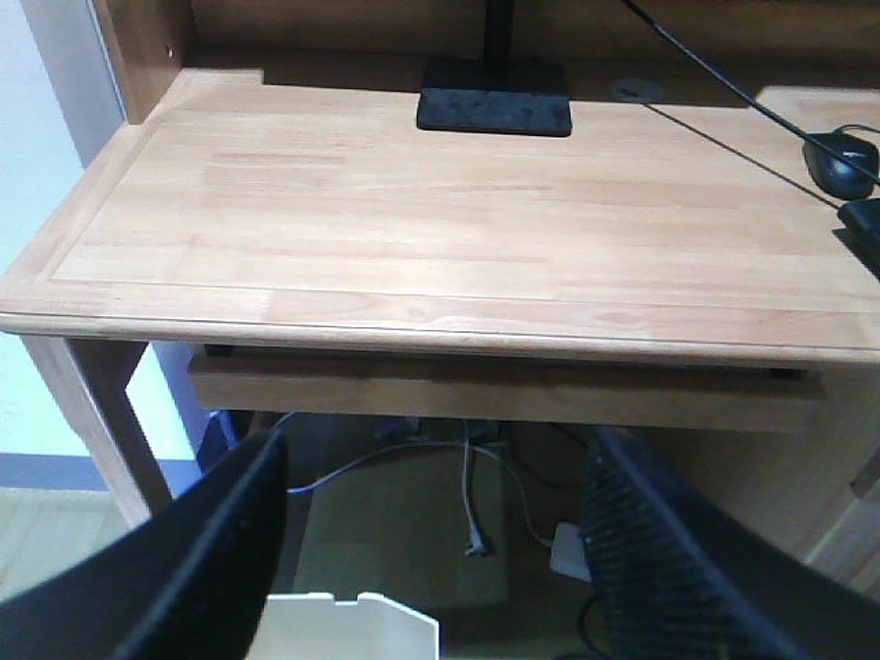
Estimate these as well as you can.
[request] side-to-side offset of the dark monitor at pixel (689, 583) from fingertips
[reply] That's 2.7 centimetres right.
